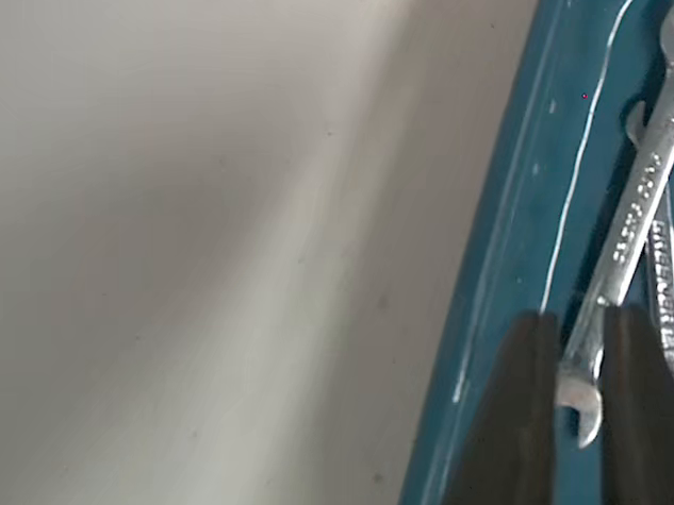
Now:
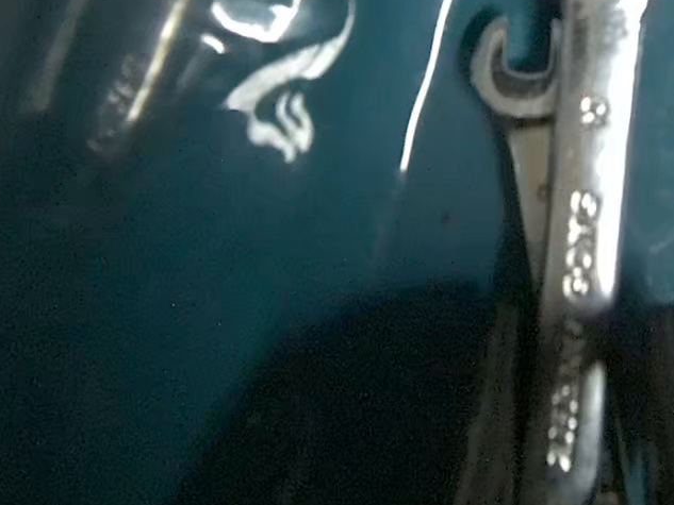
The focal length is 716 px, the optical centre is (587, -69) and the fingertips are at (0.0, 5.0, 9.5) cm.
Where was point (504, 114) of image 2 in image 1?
[634, 142]
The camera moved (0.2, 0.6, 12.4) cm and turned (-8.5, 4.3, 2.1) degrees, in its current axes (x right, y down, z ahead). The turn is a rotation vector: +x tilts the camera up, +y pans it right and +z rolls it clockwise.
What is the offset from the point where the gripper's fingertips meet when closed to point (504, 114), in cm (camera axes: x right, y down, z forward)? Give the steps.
Same point in image 1: (634, 142)
Lens distortion: small, but non-square pixels can throw off triangulation
Depth ≈ 9.8 cm
Right of the camera ≈ -1.1 cm
Down from the camera ≈ 2.3 cm
Offset = (right, down, depth) − fingertips = (-1.1, 2.3, 9.8) − (0.0, 5.0, 9.5) = (-1.1, -2.7, 0.3) cm
Between the fingers? no
